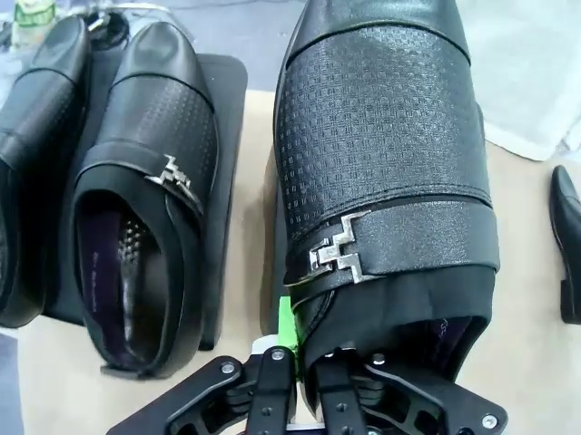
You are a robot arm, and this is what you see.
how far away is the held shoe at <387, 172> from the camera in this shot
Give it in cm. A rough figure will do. 9cm
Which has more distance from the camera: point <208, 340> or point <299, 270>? Point <208, 340>
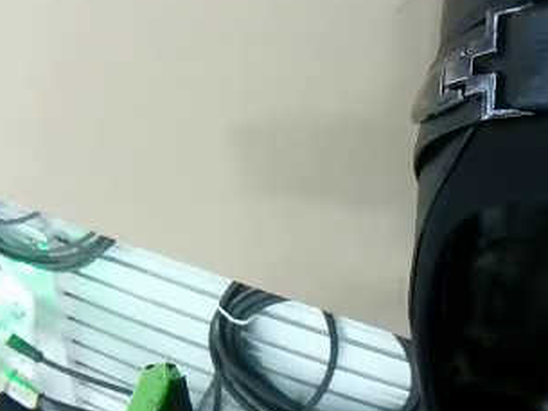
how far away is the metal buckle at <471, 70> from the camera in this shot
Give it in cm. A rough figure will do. 12cm
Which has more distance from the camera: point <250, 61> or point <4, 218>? Point <4, 218>
